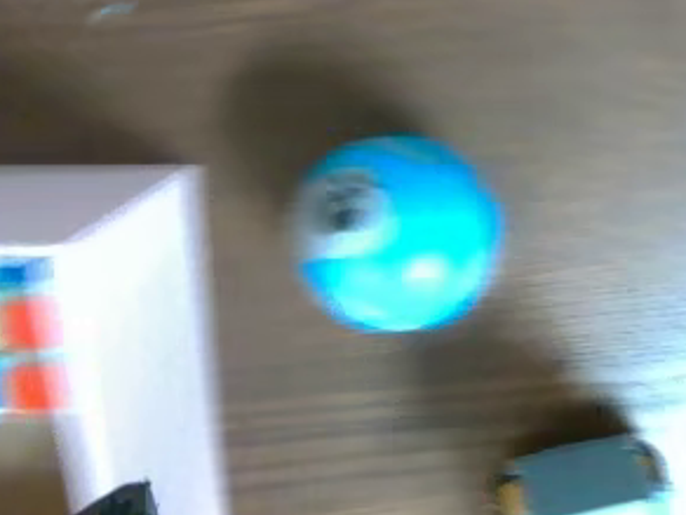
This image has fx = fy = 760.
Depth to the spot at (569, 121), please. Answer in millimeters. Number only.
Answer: 250
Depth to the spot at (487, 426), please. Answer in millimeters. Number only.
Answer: 284
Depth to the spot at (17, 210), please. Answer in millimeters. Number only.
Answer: 207
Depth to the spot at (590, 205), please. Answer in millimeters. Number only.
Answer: 258
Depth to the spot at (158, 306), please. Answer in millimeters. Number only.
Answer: 233
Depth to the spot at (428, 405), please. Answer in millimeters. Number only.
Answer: 284
